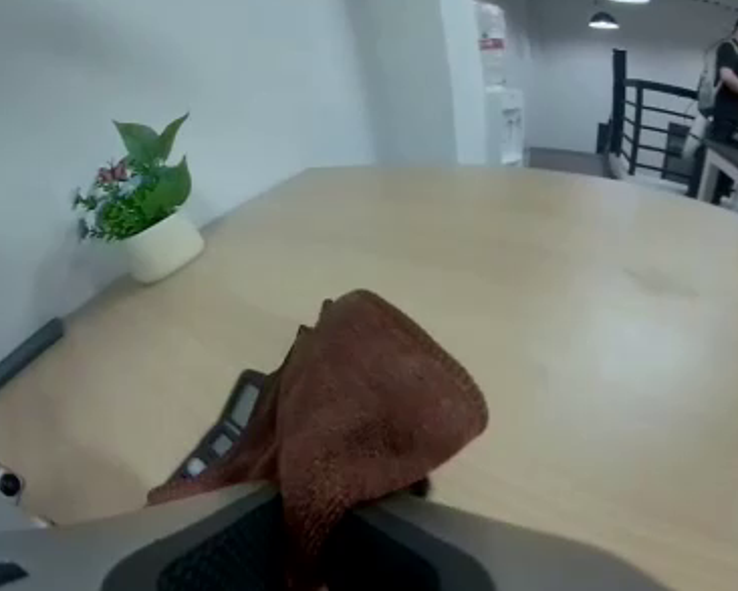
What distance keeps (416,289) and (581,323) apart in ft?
0.46

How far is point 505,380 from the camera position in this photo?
189 millimetres

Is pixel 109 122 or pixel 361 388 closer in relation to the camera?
pixel 361 388

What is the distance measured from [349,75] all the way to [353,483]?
108.1 cm

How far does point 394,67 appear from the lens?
0.94 m

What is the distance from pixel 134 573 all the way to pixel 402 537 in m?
0.06

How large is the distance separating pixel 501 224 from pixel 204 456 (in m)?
0.38

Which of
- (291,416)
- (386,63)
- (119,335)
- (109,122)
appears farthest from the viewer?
(386,63)

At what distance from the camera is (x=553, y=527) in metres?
0.11

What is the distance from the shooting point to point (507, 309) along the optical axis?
24.2 cm

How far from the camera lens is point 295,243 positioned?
1.313ft

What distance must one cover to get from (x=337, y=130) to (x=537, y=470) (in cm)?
95.1

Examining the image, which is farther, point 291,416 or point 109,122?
point 109,122

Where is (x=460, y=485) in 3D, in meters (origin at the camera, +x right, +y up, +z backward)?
(0.050, -0.095, -0.138)

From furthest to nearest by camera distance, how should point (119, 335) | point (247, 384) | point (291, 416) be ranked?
point (119, 335)
point (247, 384)
point (291, 416)

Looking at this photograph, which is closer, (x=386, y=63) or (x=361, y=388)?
(x=361, y=388)

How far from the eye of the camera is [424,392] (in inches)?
3.91

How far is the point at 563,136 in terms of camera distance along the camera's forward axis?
3.83 meters

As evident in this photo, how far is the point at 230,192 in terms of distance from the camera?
23.77 inches

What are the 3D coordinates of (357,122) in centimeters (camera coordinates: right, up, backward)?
(-2.1, 57.0, -93.9)

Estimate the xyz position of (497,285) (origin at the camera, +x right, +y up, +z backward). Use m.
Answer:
(0.115, 0.010, -0.270)

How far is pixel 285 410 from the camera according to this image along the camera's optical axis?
101 mm

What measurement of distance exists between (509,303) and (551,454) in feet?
0.43
